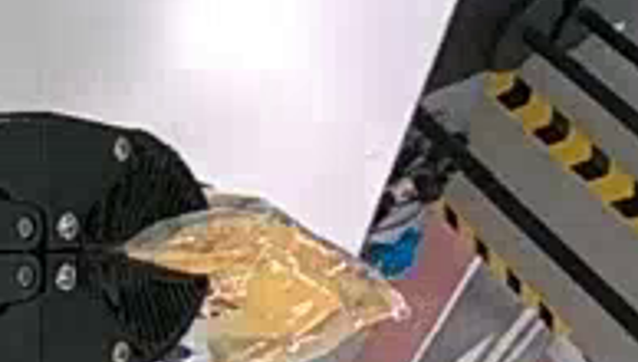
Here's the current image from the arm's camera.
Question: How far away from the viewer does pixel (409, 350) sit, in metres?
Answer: 4.791 m

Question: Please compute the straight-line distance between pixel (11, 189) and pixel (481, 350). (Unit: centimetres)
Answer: 687.0 cm

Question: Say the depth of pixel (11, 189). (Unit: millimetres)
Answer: 180 mm

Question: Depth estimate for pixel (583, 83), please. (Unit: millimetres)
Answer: 2259 mm

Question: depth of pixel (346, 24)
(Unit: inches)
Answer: 19.2 in

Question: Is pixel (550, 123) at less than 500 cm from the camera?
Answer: Yes

